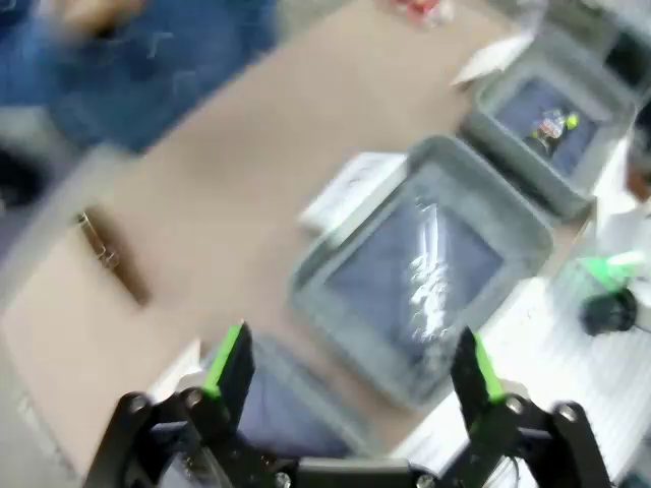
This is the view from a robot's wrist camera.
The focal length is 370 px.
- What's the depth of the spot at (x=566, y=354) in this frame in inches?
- Roughly 18.3 inches.
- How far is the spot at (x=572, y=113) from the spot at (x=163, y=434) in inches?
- The distance is about 29.4 inches.
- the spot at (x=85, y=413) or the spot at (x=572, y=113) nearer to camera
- The spot at (x=85, y=413) is nearer the lens.
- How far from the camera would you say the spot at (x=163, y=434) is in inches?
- Estimated at 3.5 inches.
